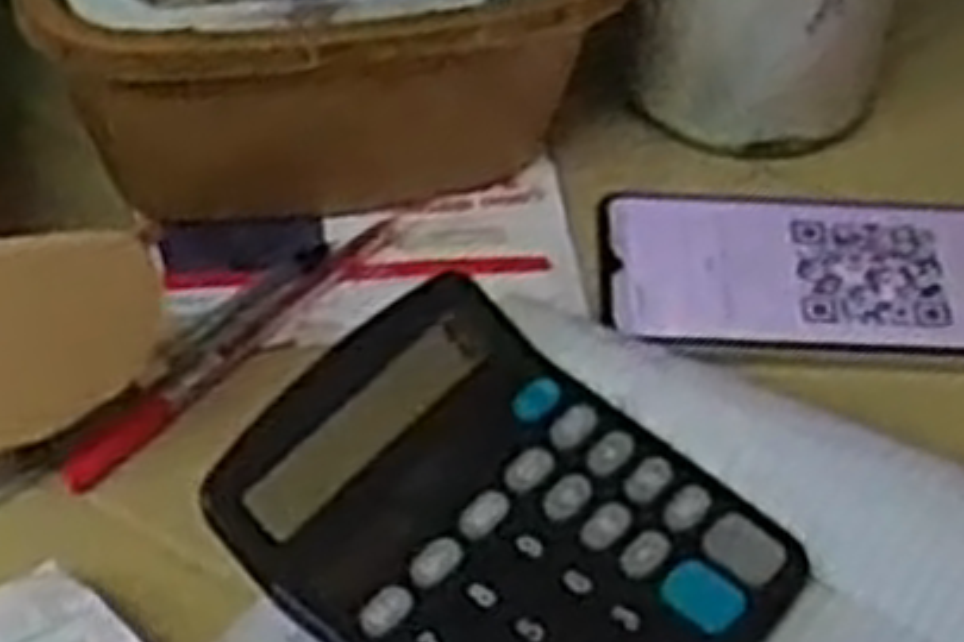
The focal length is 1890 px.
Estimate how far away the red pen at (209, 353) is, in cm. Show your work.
Edges: (69, 491), (392, 214)
Actual span across the view ≈ 13.7 cm
Span in pixels = √((392 - 69)² + (491 - 214)²) = 426 px
Distance from the camera = focal length · actual span / span in pixels = 1890 · 13.7 / 426 = 60.8 cm
